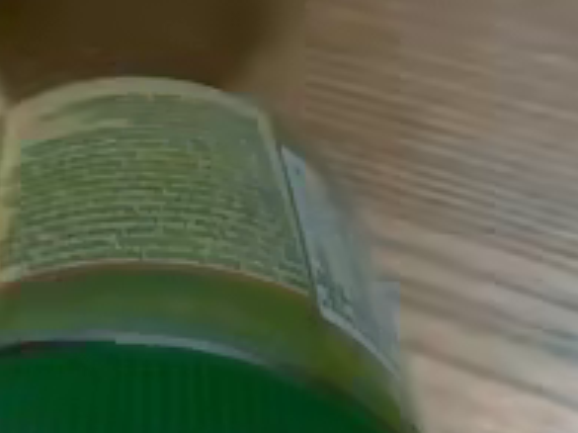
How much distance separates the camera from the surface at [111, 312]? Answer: 0.082 meters or so.
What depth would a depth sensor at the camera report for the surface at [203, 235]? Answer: I'd estimate 0.094 meters.
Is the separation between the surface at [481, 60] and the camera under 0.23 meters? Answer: yep
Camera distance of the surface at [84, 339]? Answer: Roughly 0.080 meters.
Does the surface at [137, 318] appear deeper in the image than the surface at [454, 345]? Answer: nope
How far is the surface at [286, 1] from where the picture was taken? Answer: Depth: 0.182 meters.
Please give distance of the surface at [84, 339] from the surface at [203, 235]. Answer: About 0.019 meters apart.
